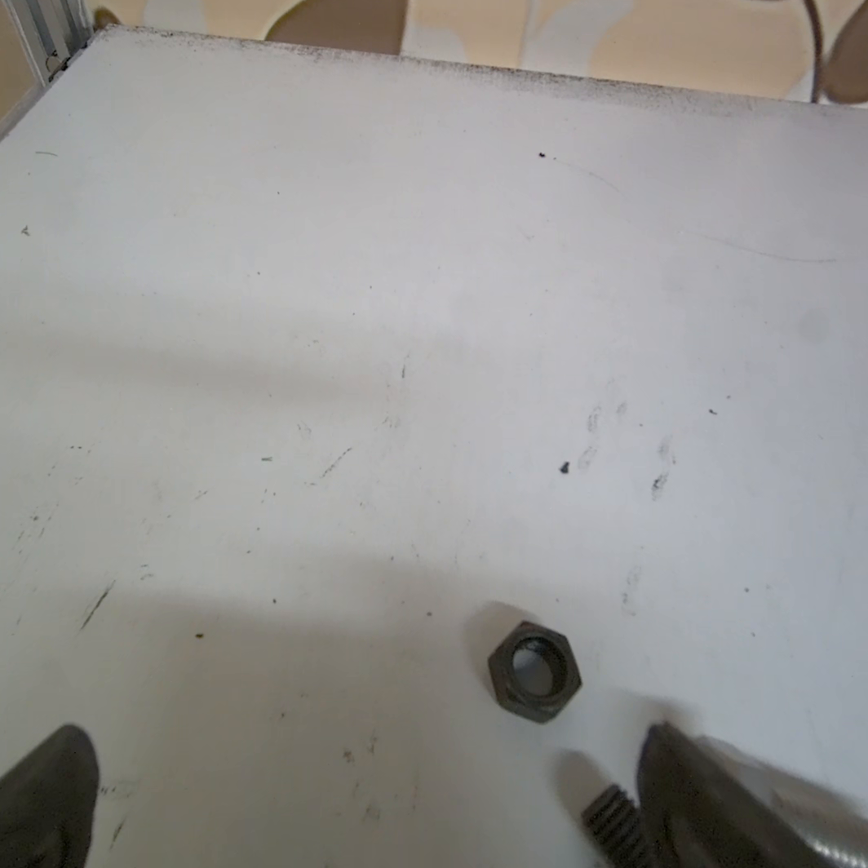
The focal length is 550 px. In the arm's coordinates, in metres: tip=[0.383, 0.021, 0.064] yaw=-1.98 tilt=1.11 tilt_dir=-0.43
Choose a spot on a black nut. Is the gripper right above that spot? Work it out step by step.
Black nut: at (532, 699)
Going straight down, the gripper lands at: (357, 799)
Offset right in the picture ≈ 0.044 m
Offset up in the picture ≈ 0.019 m
Picture right, in the arm's axes = (cos(yaw), sin(yaw)) = (cos(-1.98), sin(-1.98)) = (-0.398, -0.917)
Picture up, in the arm's axes = (-sin(yaw), cos(yaw)) = (0.917, -0.398)
Move = offset right × picture right + offset up × picture up = 0.044 × (-0.398, -0.917) + 0.019 × (0.917, -0.398) = (0.000, -0.048) m
Target = tip + move = (0.383, 0.021) + (0.000, -0.048) = (0.383, -0.027) m
Distance to move = √(0.000² + (-0.048)²) = 0.048 m
Lined up (within 0.02 m)? 0.048 ≥ 0.02, so no
